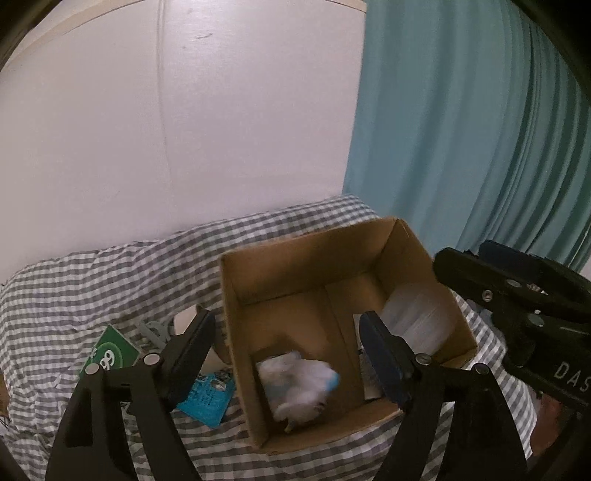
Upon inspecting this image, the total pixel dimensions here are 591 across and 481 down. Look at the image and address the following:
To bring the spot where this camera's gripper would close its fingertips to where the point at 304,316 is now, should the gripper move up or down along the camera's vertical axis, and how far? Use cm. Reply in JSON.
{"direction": "down", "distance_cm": 4.6}

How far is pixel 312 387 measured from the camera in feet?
0.650

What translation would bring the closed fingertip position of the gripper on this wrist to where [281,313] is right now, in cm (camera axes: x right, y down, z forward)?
(-0.8, 4.2, 14.9)

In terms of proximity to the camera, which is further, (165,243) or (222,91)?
(165,243)

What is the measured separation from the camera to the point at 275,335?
264 millimetres

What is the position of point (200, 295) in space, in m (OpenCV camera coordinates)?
(-0.119, 0.058, 0.290)

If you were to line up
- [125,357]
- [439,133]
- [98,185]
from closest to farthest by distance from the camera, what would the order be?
[125,357] < [98,185] < [439,133]

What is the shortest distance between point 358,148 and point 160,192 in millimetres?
389

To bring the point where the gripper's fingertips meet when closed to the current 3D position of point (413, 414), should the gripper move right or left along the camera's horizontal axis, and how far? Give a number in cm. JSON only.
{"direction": "right", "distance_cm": 3.6}

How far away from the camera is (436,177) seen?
0.527 m

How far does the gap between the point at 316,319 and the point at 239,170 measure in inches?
10.20

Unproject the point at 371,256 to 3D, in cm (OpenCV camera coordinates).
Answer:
(11.1, 0.6, 29.0)

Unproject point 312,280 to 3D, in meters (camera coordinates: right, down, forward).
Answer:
(0.030, 0.036, 0.288)

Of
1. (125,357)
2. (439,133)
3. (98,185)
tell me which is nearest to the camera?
(125,357)

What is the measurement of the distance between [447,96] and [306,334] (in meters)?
0.630

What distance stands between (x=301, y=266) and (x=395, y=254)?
12.2 cm

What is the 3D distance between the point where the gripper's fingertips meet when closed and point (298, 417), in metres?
0.143

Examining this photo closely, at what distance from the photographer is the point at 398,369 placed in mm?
66

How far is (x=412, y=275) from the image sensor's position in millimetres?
242

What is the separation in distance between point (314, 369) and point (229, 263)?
0.455ft

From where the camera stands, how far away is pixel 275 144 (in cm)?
35.2

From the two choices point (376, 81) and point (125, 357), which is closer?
point (125, 357)

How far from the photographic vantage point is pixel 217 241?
0.327 meters

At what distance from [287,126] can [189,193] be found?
0.639 feet

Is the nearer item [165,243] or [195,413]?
[195,413]

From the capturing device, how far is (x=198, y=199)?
35.0cm

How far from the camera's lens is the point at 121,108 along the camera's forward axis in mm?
201
